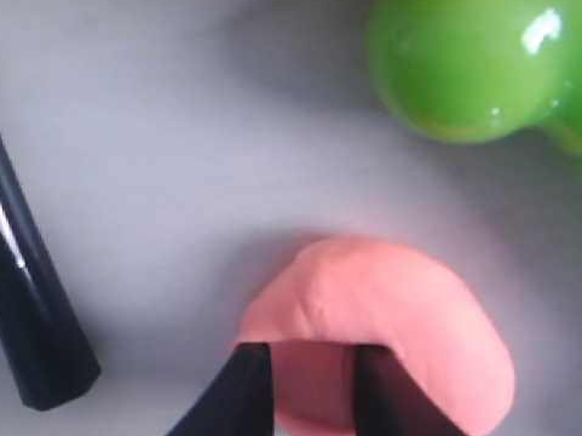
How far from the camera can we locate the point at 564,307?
0.411ft

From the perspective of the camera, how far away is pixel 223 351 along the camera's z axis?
0.14 m

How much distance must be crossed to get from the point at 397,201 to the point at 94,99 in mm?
64

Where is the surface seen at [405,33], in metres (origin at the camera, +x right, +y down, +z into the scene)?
(0.017, -0.027, 0.088)

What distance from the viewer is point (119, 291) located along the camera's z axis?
0.14m

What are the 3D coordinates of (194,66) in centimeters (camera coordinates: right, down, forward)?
(-1.9, -2.9, 11.6)

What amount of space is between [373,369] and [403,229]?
1.29 inches

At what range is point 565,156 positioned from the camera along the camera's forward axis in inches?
4.49

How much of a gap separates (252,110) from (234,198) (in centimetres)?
1.9

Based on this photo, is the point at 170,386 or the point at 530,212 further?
the point at 170,386

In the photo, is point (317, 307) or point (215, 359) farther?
point (215, 359)

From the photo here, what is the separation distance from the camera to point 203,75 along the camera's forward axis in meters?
0.12

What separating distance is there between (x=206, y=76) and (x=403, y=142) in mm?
40

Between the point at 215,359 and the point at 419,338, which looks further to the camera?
the point at 215,359

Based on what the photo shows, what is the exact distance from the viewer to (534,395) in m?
0.13

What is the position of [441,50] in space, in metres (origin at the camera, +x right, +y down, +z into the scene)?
(0.022, -0.024, 0.085)

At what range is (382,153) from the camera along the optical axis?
0.12 m

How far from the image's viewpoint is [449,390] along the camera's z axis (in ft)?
0.38

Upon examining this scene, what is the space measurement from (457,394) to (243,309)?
49mm

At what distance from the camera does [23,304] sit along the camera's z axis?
0.12 meters

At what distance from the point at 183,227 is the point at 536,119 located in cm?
7.3
